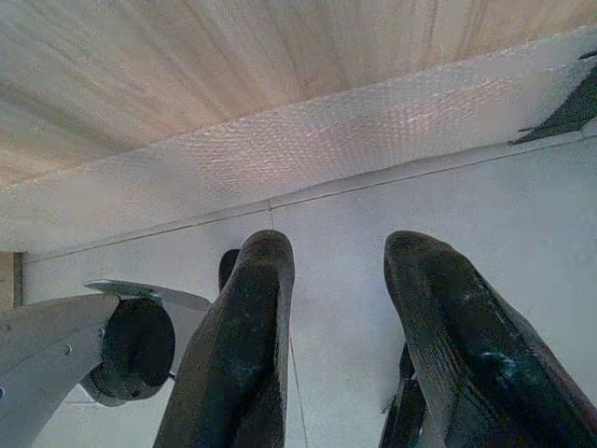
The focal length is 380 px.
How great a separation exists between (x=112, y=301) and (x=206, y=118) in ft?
0.652

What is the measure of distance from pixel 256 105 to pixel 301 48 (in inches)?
3.40

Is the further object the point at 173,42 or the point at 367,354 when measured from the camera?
the point at 367,354

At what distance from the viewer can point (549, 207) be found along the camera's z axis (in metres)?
0.573

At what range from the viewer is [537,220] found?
575mm

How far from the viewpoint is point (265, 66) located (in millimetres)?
326

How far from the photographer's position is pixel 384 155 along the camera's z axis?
1.765 ft

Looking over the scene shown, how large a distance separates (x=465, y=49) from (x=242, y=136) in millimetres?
243

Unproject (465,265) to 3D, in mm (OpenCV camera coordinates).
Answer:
(35, 9, 75)

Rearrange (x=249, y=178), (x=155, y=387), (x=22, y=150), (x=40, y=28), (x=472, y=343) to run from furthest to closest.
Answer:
(x=249, y=178) > (x=22, y=150) > (x=155, y=387) > (x=40, y=28) > (x=472, y=343)

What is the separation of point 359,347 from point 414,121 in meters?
0.371

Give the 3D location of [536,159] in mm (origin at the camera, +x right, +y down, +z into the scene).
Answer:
(383, -98, 583)

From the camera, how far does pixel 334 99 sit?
1.265 feet

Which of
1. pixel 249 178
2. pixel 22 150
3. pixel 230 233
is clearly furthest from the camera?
pixel 230 233

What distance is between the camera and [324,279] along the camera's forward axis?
63.6 cm

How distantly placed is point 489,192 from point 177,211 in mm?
521

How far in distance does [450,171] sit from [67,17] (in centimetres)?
54.6

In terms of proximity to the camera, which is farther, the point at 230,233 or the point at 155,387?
the point at 230,233

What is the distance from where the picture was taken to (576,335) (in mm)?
548

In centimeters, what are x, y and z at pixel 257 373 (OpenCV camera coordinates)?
(-0.6, 2.3, 5.7)

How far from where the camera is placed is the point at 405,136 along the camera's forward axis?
48.9cm

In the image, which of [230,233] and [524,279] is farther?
[230,233]

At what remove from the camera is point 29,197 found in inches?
20.34
